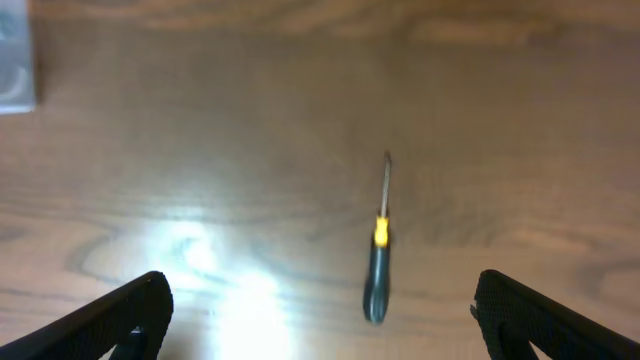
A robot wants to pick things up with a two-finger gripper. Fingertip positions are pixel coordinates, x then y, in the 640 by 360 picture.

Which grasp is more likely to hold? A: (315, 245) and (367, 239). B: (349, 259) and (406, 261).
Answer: B

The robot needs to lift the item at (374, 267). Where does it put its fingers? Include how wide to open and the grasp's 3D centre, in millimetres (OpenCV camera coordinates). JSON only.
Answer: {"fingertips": [[355, 267], [398, 267]], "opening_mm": 40, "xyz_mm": [55, 81, 297]}

